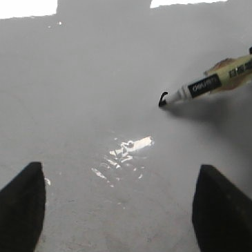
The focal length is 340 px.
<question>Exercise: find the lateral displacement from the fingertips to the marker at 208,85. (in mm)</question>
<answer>My estimate is 79 millimeters to the right.</answer>
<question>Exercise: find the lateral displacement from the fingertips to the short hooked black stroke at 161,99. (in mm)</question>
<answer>My estimate is 41 millimeters to the right.</answer>
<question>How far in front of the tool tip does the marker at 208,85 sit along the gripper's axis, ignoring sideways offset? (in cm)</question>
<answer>Close to 18.5 centimeters.</answer>
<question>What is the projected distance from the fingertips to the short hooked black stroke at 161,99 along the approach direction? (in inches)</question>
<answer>7.9 inches more.</answer>
